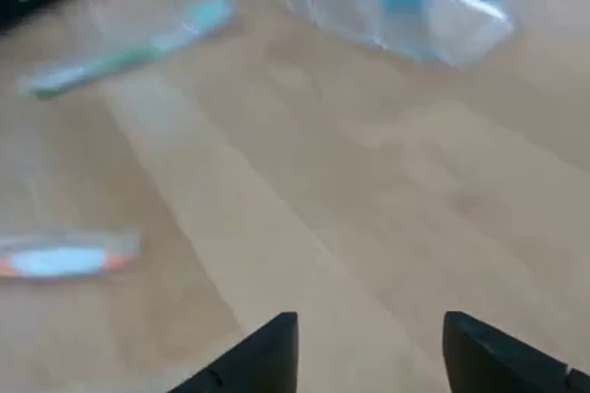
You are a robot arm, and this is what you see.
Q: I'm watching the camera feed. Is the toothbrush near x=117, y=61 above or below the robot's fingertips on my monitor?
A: above
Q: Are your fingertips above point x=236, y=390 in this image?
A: yes
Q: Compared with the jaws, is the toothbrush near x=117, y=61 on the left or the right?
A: left
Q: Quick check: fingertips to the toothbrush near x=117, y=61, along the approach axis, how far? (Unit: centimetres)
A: 30.3 centimetres
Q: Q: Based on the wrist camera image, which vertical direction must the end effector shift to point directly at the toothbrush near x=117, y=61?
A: up
